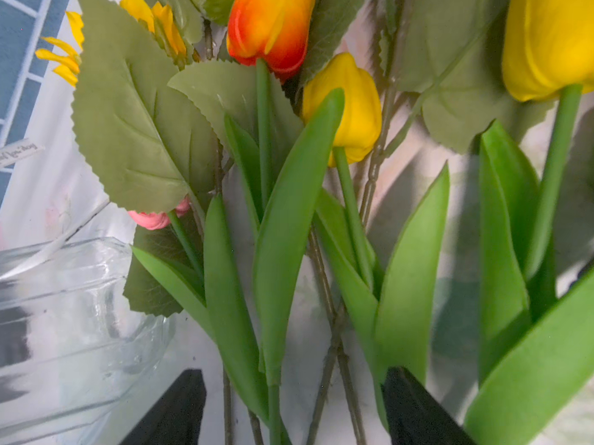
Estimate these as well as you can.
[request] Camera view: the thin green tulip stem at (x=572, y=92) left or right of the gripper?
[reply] right
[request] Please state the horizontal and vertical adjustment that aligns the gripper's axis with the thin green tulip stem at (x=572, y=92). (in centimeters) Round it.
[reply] Go 8cm to the right and 8cm up.
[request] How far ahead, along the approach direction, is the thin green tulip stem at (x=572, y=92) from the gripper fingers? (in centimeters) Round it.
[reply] Looks like 3cm.
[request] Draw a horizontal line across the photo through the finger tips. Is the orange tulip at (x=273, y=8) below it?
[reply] No.
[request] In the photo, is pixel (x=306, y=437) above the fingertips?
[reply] No.
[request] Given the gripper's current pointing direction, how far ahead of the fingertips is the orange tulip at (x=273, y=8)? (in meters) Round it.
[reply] Still 0.06m.
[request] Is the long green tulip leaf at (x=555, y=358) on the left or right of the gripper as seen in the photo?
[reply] Confirmed: right.
